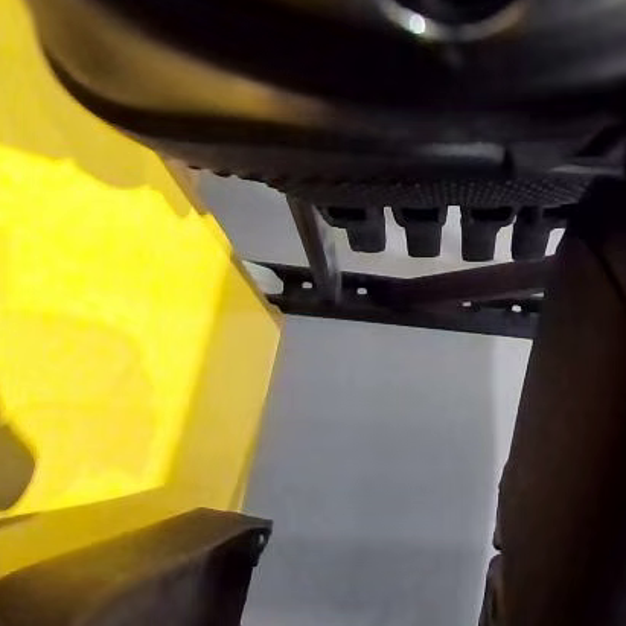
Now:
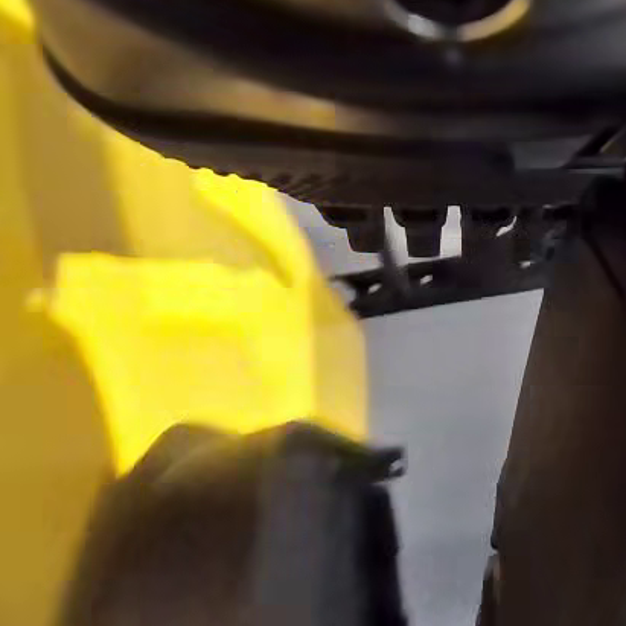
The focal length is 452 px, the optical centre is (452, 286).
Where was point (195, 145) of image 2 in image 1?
on the gripper
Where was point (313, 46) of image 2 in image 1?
on the gripper
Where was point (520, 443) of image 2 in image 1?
on the gripper
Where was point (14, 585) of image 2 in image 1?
out of view
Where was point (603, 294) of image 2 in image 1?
on the gripper
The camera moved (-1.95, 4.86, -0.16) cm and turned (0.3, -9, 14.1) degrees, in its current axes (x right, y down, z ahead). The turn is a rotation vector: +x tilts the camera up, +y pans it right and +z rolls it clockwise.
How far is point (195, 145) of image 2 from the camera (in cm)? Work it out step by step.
In image 1: it moves with the camera, so can't triangulate
Depth by eye ≈ 5.9 cm
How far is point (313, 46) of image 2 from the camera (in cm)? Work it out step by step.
In image 1: it moves with the camera, so can't triangulate
Depth by eye ≈ 4.5 cm
